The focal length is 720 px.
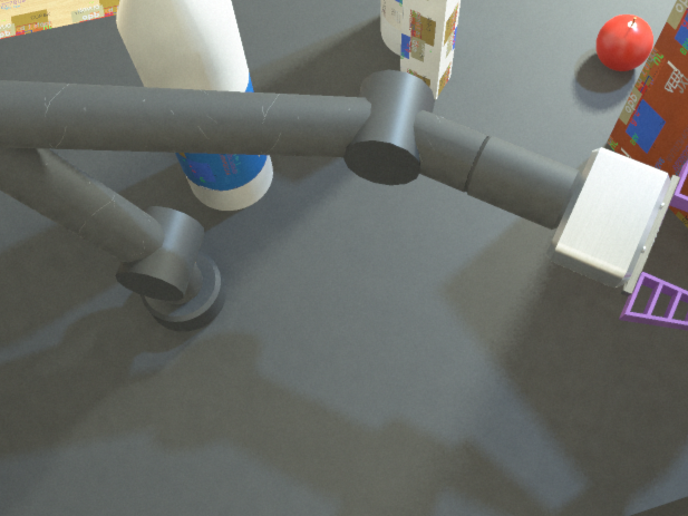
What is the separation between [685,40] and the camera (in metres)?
0.602

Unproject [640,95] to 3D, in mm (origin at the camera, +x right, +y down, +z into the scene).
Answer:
(285, -157, 686)

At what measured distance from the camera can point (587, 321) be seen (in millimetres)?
687

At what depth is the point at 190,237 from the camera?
62.2cm

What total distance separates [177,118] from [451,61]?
0.394 metres

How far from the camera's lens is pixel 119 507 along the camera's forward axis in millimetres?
636

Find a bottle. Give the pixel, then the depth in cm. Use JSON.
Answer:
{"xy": [190, 52], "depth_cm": 54.8}

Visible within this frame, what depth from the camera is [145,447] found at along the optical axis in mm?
657

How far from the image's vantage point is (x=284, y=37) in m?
0.854

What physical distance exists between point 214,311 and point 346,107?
269 mm

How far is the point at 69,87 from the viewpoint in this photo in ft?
1.603

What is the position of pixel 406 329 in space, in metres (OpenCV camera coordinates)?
(0.060, 0.069, 0.693)

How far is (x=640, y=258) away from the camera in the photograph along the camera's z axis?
481mm

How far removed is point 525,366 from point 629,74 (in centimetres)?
37.4

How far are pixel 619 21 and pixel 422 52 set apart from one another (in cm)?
22.3
